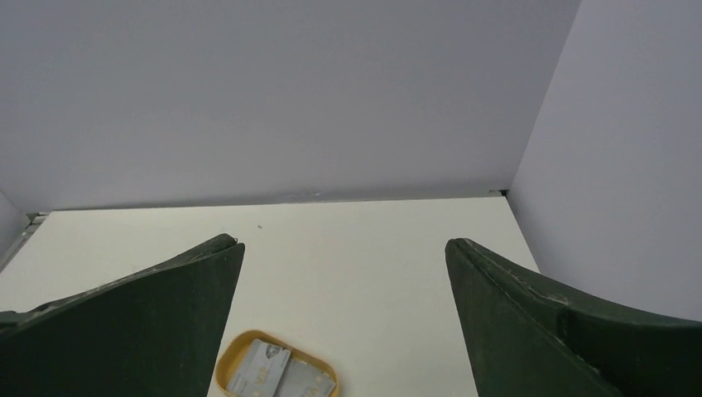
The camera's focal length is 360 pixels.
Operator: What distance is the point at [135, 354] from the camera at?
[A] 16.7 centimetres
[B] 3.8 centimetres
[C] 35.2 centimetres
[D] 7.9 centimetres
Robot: D
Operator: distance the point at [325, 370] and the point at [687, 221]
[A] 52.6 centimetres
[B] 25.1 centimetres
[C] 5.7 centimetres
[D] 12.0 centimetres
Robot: A
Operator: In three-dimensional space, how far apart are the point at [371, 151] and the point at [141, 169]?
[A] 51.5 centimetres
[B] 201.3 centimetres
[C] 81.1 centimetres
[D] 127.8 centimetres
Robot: A
